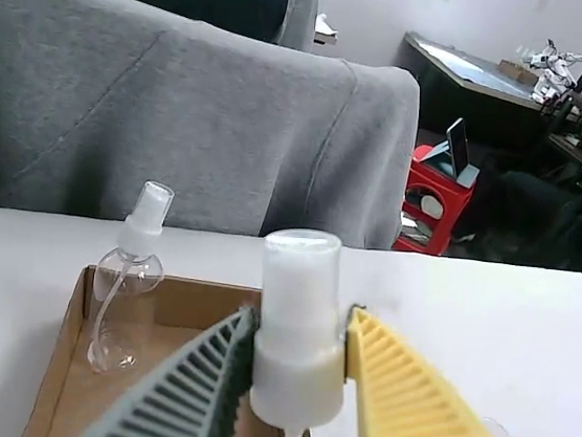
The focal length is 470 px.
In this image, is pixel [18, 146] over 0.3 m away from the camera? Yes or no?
yes

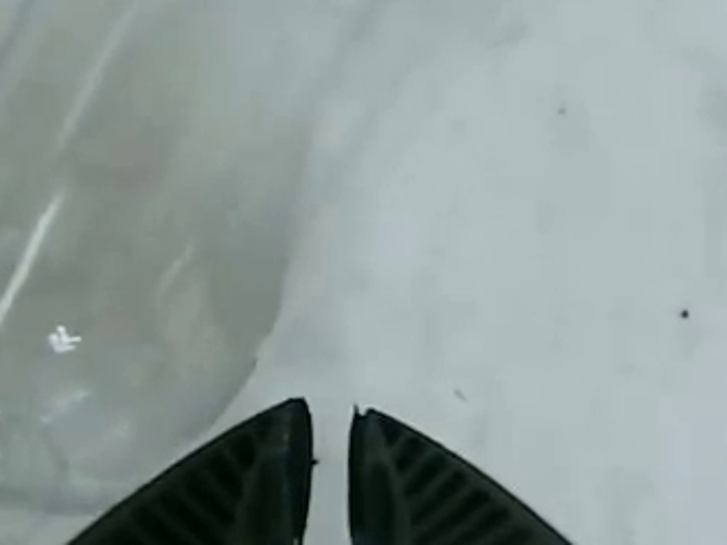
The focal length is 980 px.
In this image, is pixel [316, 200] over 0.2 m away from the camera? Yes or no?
no

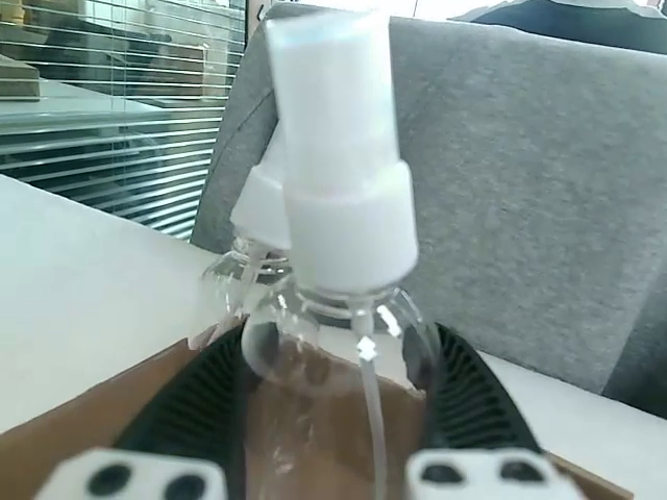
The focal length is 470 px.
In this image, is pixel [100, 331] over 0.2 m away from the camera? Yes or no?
yes

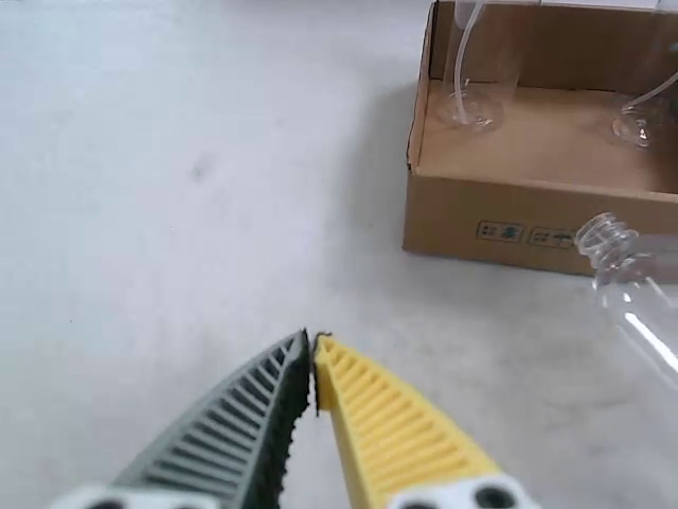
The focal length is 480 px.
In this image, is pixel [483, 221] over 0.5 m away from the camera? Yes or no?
no

